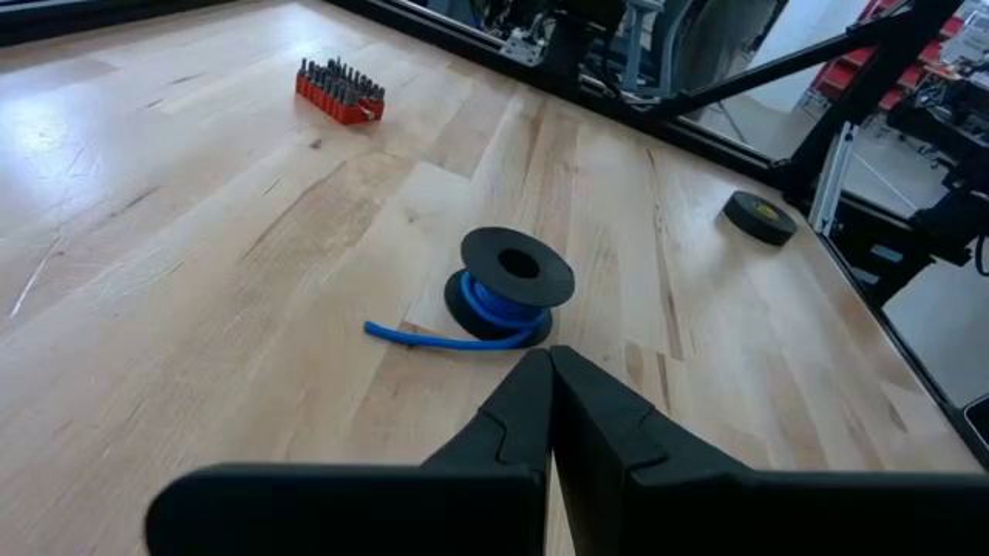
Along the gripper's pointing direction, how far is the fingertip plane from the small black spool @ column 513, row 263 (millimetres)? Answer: 181mm ahead.
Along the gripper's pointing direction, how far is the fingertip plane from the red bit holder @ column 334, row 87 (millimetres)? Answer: 336mm ahead.
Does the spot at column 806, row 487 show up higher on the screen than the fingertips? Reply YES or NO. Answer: NO.
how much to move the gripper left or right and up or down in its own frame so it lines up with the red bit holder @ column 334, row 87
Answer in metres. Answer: Go 0.143m to the left and 0.066m up.
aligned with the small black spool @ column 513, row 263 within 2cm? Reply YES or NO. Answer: NO
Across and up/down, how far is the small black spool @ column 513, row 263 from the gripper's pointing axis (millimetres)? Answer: Go 1mm to the left and 34mm down.
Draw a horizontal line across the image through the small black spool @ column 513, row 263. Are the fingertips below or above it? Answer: In the image, the fingertips are below the small black spool @ column 513, row 263.
